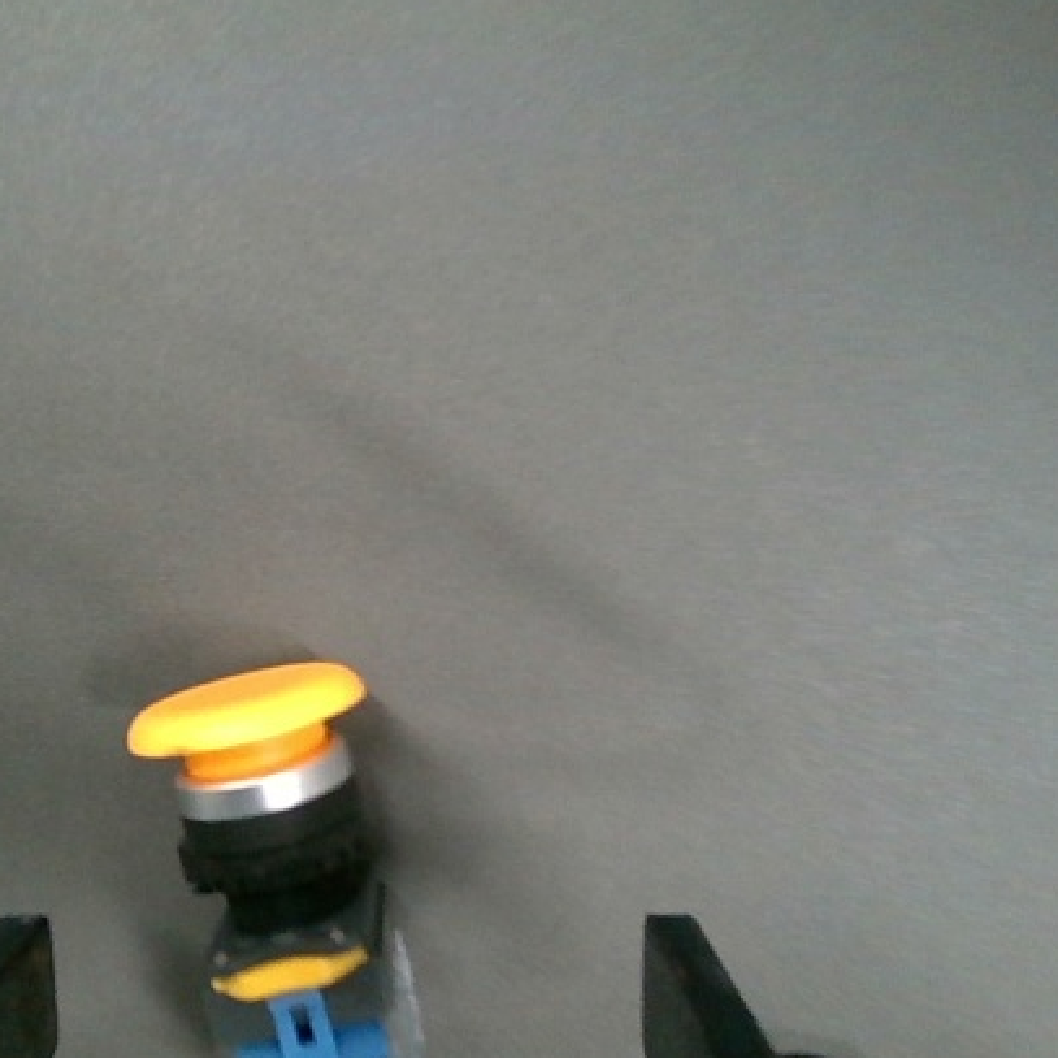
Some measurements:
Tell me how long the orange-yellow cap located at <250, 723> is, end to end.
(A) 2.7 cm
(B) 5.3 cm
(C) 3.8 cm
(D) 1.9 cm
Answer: (C)
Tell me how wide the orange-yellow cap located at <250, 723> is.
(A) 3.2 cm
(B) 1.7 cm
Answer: (B)
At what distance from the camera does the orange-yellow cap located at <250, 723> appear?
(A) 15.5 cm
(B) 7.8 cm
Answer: (A)
